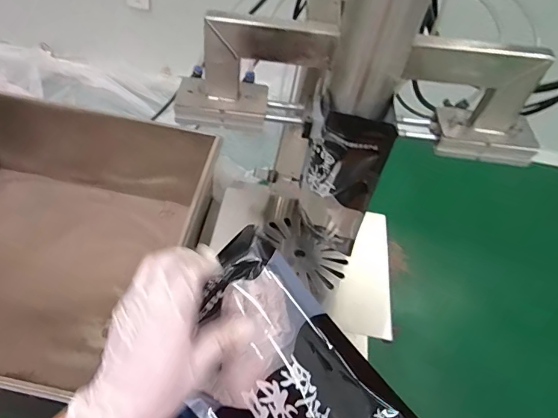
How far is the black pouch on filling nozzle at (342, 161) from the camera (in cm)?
54.7
